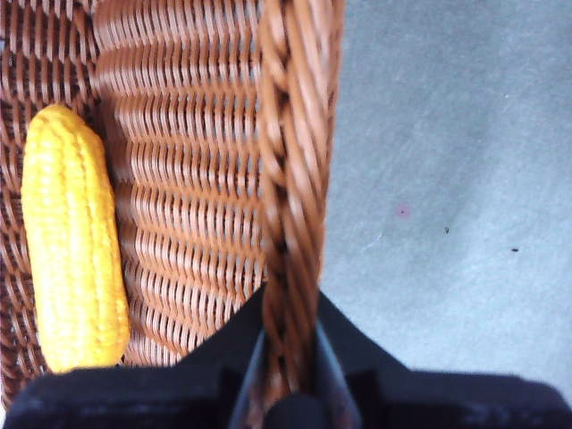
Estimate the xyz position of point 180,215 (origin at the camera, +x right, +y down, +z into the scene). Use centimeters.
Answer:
(-5.3, 0.1, 19.1)

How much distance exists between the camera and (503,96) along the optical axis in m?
0.32

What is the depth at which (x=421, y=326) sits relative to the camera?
333 mm

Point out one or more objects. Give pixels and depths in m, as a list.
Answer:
- lumpy yellow vegetable [72, 242]: 0.197 m

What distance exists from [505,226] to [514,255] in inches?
0.95

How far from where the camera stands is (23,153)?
0.22 meters

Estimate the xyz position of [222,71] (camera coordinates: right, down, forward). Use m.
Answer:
(-0.029, -0.059, 0.170)

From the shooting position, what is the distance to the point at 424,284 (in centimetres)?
33.1

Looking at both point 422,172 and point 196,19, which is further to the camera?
point 422,172

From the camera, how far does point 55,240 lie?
19.5cm

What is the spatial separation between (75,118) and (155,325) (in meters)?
0.11

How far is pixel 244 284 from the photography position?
0.17 metres

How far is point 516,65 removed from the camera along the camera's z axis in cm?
31.6

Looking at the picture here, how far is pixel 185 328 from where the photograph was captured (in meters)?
0.19

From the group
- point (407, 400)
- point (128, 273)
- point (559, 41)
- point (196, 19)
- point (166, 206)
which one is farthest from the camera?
point (559, 41)

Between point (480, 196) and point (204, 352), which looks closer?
point (204, 352)

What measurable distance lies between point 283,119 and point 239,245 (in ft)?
0.30

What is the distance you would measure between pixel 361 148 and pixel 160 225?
0.612ft
